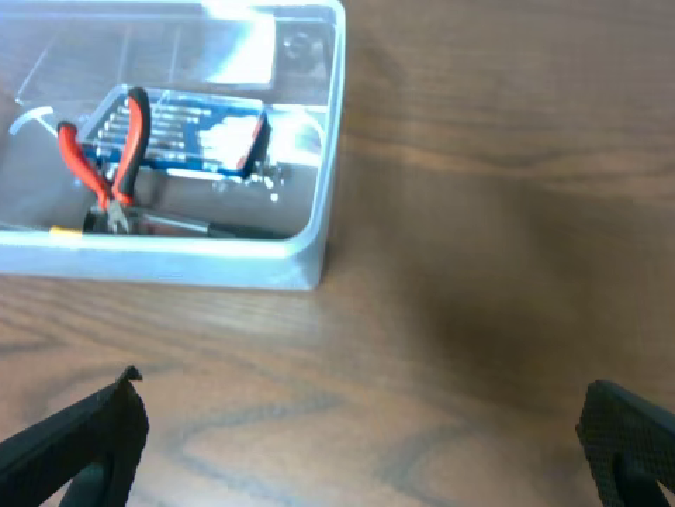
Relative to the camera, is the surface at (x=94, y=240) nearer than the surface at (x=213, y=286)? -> yes
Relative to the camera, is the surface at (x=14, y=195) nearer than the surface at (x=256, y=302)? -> no
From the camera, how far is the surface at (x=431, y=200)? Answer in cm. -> 34.1 cm
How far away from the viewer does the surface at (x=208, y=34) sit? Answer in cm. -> 34.0 cm
